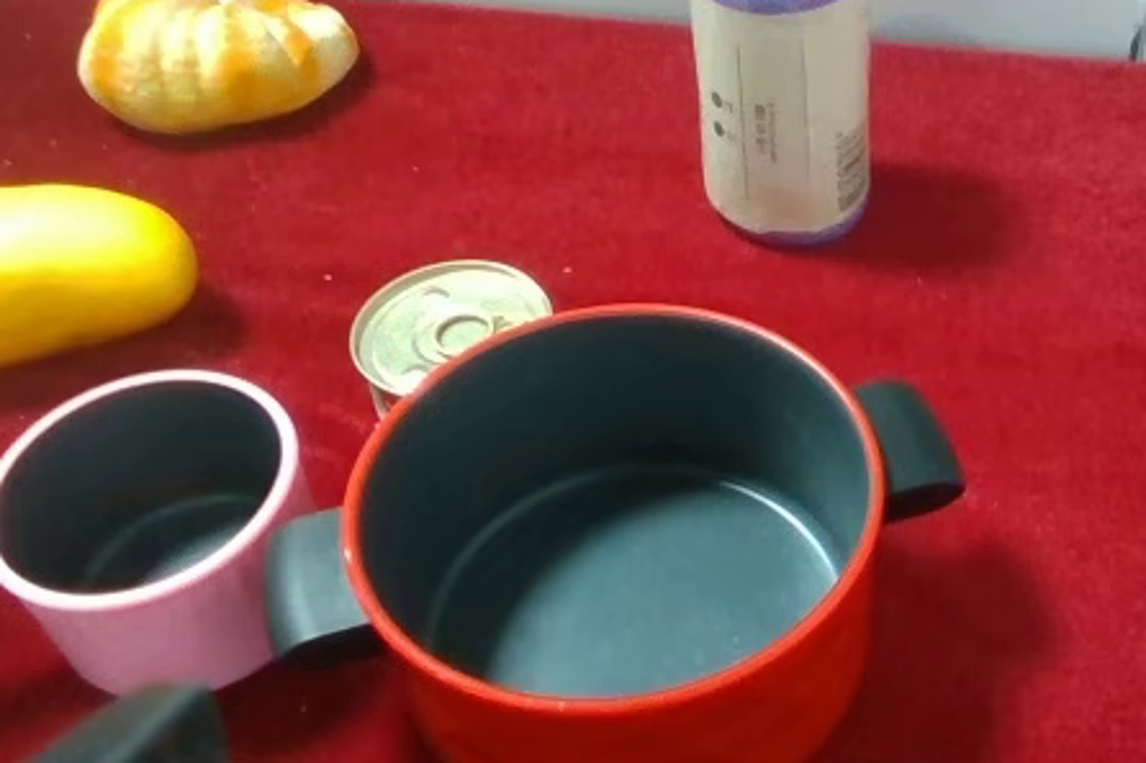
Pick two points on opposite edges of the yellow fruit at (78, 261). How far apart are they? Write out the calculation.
True size ≈ 5.5 cm
Endpoints: (78, 186), (78, 345)
Apparent size = 345 − 186 = 159 px
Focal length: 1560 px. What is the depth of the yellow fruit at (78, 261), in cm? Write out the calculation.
Depth = focal length × true size ÷ apparent size = 1560 × 5.5 ÷ 159 = 54.0 cm
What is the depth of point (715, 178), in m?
0.587
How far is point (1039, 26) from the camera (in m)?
0.686
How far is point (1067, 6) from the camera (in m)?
0.676
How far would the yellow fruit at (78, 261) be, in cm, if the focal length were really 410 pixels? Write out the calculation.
Depth = focal length × true size ÷ apparent size = 410 × 5.5 ÷ 159 = 14.2 cm
